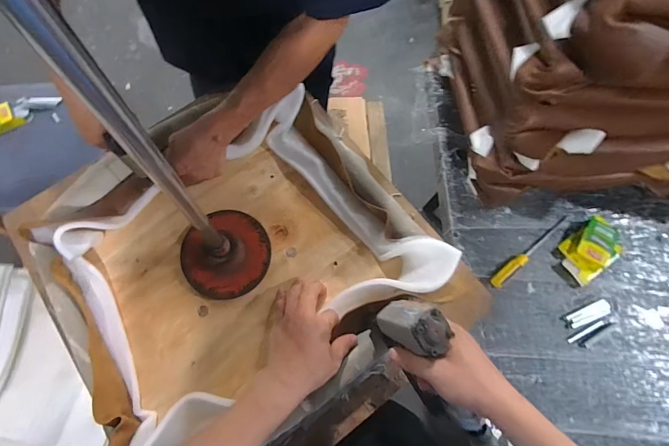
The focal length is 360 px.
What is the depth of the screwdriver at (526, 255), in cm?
91.9
